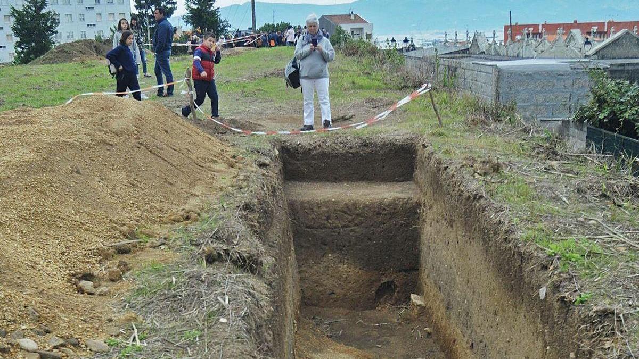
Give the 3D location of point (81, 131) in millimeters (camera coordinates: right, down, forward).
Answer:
(-2439, -492, 6355)

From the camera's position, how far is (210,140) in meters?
8.48

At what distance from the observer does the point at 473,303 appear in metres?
6.16

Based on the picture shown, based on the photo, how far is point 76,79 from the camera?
16.4 m

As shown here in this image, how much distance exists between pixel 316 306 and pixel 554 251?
4.43m

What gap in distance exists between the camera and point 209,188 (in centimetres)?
669

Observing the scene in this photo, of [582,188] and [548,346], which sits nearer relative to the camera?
[548,346]

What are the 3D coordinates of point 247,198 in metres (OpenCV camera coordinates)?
(-0.73, 0.19, 6.25)

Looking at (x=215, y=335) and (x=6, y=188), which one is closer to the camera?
(x=215, y=335)

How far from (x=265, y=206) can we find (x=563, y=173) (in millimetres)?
3240

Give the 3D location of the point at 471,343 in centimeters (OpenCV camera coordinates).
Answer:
(151, 164, 617)

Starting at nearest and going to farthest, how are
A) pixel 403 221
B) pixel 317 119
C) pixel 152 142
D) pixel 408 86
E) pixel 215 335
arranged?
pixel 215 335 < pixel 152 142 < pixel 403 221 < pixel 317 119 < pixel 408 86

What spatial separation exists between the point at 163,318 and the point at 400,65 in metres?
13.6

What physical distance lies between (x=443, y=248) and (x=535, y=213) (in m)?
1.90

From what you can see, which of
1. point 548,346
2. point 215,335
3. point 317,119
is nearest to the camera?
point 215,335

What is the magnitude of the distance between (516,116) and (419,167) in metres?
2.05

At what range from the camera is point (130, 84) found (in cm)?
1057

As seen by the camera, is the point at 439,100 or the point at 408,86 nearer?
the point at 439,100

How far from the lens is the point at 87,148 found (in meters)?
6.04

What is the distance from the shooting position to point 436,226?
7559 mm

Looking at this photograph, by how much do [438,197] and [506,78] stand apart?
12.4 ft

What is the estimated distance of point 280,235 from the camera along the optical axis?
6.97 meters

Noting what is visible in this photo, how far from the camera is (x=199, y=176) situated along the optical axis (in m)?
6.98
